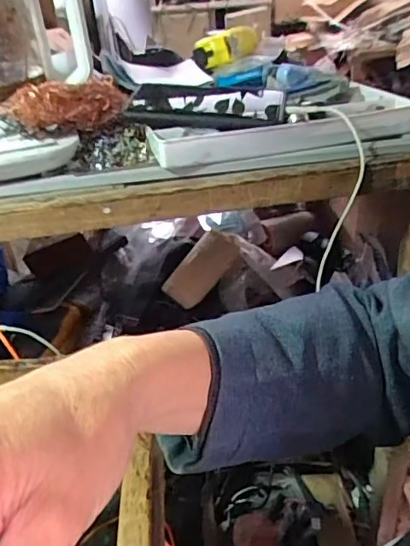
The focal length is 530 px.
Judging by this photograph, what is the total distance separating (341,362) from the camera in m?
0.324

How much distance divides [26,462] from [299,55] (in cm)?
266.1

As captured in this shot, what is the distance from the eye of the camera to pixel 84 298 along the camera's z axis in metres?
0.884

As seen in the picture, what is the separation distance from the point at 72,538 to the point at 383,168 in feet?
1.408

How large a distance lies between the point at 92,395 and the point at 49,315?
68.1 cm

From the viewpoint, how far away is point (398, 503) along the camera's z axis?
2.625ft

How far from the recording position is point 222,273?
83.4cm

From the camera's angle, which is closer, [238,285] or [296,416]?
[296,416]

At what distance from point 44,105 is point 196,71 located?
0.220 m

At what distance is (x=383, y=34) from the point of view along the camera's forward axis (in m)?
2.273

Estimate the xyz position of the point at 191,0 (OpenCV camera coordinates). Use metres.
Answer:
(-0.059, -1.224, 2.362)

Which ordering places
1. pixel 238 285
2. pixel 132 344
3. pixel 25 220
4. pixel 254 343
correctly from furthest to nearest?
1. pixel 238 285
2. pixel 25 220
3. pixel 254 343
4. pixel 132 344

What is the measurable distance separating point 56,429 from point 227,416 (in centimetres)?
11.5

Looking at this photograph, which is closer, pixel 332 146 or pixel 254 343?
pixel 254 343

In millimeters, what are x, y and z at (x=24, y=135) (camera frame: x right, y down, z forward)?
(-175, -133, 511)

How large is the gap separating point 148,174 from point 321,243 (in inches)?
18.73

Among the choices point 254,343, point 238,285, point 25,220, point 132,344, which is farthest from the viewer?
point 238,285

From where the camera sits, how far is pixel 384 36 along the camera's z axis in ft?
7.420

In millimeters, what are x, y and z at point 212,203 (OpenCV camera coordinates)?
(7, -65, 498)

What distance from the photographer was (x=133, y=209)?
1.627 feet

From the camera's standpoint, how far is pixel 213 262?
827 millimetres

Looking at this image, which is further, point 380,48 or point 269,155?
point 380,48

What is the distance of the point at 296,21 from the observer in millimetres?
2594
